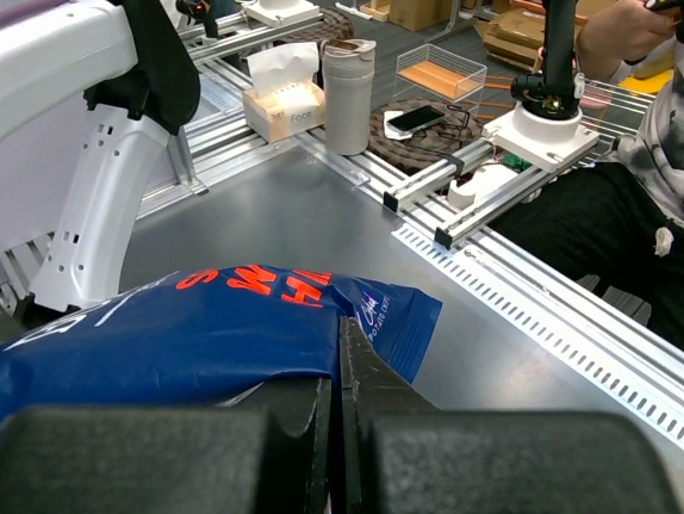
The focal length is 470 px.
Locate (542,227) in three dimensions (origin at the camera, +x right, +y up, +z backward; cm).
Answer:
(32.9, 4.9, -75.6)

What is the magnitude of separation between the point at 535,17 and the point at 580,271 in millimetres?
2913

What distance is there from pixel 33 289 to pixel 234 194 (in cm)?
39.0

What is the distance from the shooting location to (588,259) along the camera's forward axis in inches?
31.36

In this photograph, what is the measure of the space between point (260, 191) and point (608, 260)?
0.625 m

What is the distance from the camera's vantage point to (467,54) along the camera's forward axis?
10.498 feet

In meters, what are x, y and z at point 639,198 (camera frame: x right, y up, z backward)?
(0.537, 0.106, -0.829)

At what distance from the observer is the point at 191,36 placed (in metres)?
1.161

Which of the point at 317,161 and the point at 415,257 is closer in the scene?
the point at 415,257

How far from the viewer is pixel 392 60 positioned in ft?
10.059

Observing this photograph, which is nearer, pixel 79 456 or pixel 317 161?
pixel 79 456

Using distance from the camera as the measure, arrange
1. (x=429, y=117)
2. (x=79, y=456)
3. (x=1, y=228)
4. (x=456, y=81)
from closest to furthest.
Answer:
(x=79, y=456), (x=1, y=228), (x=429, y=117), (x=456, y=81)

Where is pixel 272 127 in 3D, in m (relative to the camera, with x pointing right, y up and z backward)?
(-0.127, 0.237, -0.856)

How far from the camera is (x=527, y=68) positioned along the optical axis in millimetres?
2955

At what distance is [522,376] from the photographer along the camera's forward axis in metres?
0.546

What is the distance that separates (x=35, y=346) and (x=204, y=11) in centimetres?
115.2

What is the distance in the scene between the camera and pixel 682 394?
530mm

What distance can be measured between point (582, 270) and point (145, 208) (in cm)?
73.8

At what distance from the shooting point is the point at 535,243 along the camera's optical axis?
738 millimetres

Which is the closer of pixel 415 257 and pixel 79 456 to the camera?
pixel 79 456

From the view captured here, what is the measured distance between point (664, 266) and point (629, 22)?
0.409 meters

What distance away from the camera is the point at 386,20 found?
357.0cm

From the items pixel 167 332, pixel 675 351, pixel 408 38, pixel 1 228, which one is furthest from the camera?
pixel 408 38
